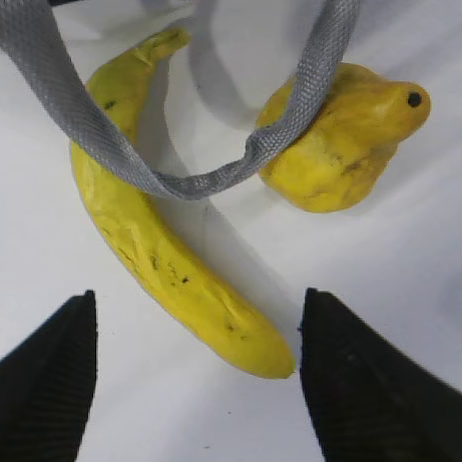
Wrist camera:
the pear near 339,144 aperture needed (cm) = 3.9
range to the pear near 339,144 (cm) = 21.9
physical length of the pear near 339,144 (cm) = 7.1
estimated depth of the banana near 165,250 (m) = 0.237
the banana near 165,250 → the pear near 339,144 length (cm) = 9.4
